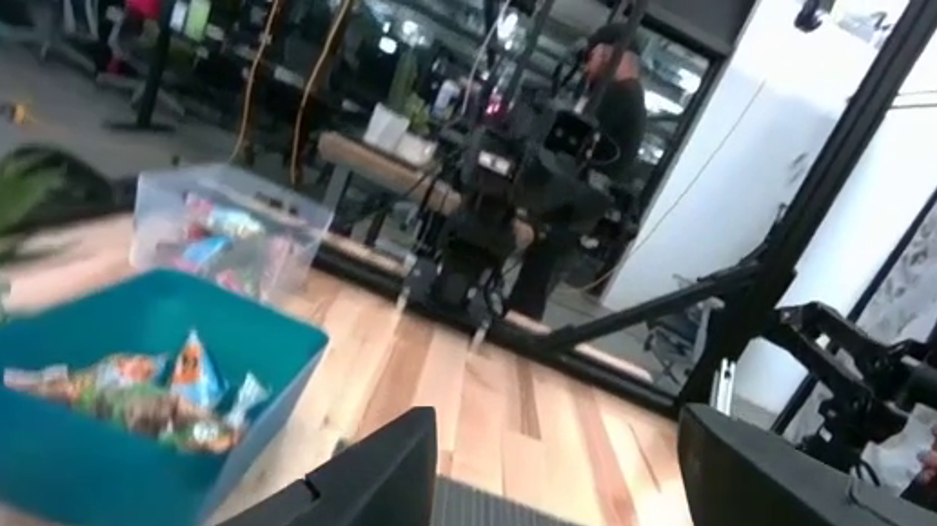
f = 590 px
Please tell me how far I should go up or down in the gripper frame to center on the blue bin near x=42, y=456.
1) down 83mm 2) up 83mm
1
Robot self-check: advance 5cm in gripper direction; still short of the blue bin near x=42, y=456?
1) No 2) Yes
2
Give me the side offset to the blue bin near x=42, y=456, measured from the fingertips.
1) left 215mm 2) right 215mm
1
